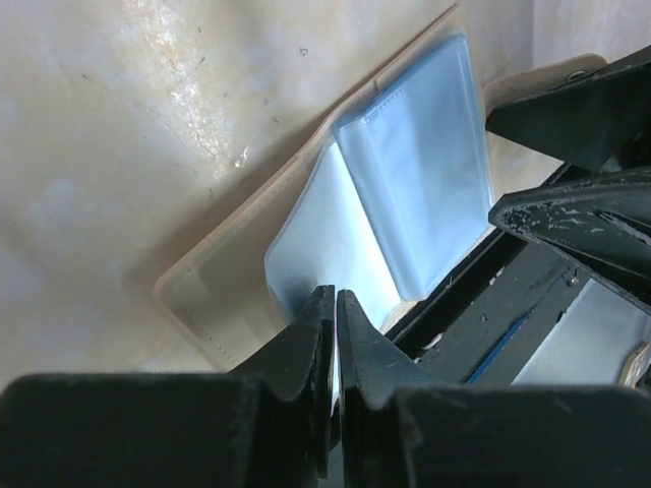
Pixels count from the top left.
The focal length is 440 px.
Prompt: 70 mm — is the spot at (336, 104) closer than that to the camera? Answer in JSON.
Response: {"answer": false}

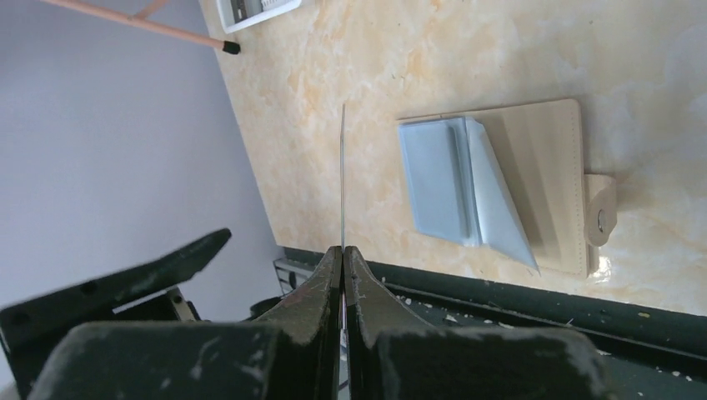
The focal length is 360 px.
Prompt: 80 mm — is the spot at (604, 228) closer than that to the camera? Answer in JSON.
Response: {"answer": false}

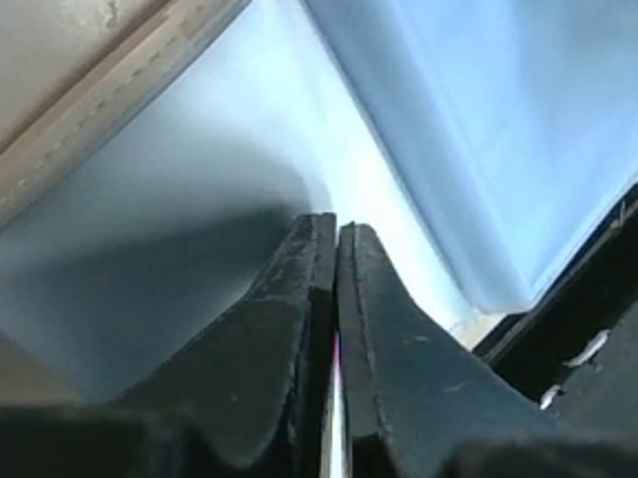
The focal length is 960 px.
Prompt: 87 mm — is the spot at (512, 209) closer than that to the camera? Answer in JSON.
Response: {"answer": false}

